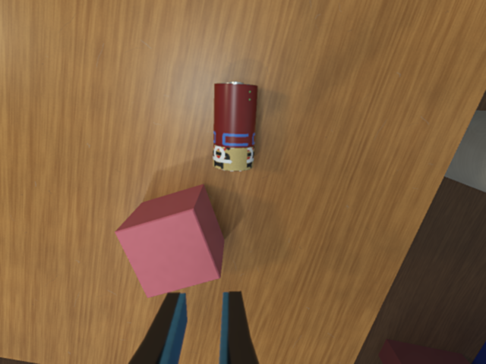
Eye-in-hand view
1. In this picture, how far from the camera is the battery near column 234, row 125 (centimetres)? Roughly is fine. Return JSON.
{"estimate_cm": 16}
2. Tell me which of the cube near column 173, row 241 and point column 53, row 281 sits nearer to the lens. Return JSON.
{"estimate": "cube near column 173, row 241"}
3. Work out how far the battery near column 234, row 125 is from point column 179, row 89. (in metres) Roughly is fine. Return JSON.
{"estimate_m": 0.05}
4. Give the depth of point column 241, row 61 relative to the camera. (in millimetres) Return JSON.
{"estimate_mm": 173}
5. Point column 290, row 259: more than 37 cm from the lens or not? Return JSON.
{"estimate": false}
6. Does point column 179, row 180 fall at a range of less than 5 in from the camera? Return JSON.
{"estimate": false}
